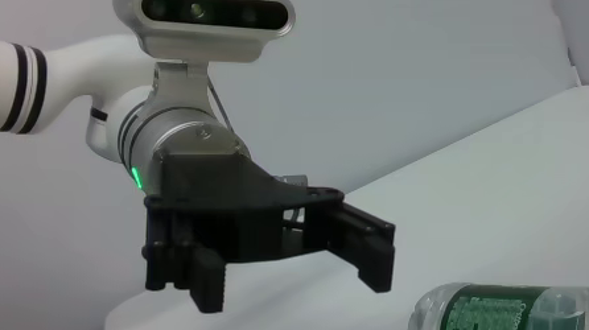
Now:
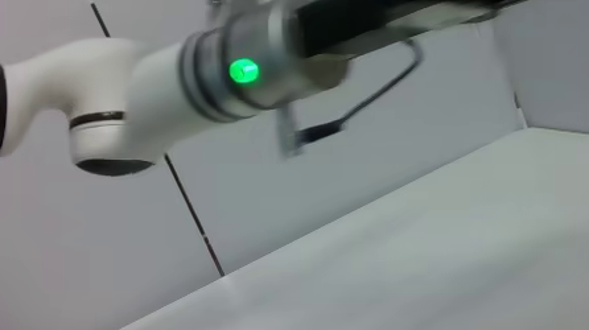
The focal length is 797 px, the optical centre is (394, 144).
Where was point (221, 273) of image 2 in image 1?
hidden
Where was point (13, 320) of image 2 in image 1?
[78, 263]
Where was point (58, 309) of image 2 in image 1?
[121, 254]
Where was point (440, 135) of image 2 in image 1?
[495, 89]
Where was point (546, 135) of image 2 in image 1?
out of view
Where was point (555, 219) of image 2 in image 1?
out of view
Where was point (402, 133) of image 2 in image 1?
[456, 88]
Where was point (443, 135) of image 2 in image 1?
[498, 89]
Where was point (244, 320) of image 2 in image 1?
[302, 266]
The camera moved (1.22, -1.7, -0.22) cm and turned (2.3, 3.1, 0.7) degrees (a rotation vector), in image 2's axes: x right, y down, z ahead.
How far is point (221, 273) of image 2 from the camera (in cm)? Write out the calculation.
Same point in image 1: hidden, so can't triangulate
Depth by eye ≈ 88.3 cm
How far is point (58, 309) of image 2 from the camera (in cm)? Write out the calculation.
Same point in image 1: (121, 254)
Lens distortion: small
Without the rotation = (121, 254) rotated by (-2.3, -3.1, -0.7) degrees = (71, 293)
Shift in y = 293 - 309 = -16 px
Pixels from centre = 293 - 144 = 149 px
Depth = (focal length * move down - pixels from centre * move ahead) / shift = (797 * (-1.7) - 149 * (-0.22)) / (-16) = (-1354.9 - (-32.78)) / (-16) = -1322.12 / (-16) = 82.6 cm
